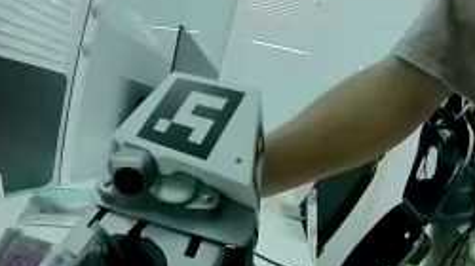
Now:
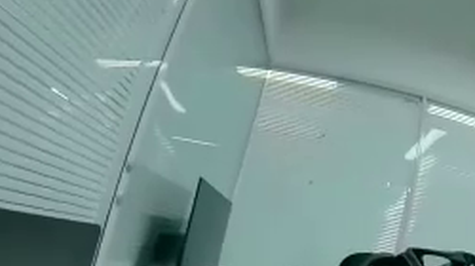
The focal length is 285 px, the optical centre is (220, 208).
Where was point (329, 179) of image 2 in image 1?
[324, 55]
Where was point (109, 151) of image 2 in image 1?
out of view
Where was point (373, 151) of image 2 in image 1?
[372, 26]
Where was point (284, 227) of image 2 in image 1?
[276, 106]
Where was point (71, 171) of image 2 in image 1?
[26, 13]
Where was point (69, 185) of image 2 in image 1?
[25, 29]
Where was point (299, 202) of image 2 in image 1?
[292, 79]
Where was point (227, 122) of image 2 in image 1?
out of view
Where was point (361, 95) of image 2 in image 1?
out of view
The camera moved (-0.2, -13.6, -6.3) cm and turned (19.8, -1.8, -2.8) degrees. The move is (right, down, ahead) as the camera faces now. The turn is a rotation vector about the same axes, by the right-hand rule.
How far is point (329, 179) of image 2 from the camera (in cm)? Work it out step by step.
Match in image 1: (324, 55)
Lens distortion: too large to triangulate
Depth ≈ 194.0 cm
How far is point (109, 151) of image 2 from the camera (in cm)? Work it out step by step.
Match in image 1: out of view, so can't triangulate
Depth ≈ 69.1 cm
